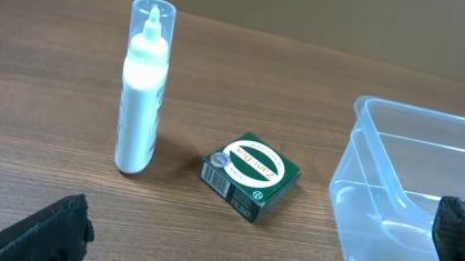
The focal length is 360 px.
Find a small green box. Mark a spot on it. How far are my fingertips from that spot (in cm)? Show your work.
Where the fingertips would meet: at (260, 215), depth ≈ 9.5 cm
Small green box: at (249, 173), depth ≈ 29.8 cm
Forward = object depth − fingertip depth = 29.8 − 9.5 = 20.3 cm
Right of the fingertips ≈ -1.1 cm
Down from the fingertips ≈ 3.8 cm
Distance = √(forward² + right² + down²) = √(20.3² + (-1.1)² + 3.8²) = 20.7 cm
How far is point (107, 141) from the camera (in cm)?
31.9
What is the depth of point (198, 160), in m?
0.330
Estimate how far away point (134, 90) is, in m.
0.248
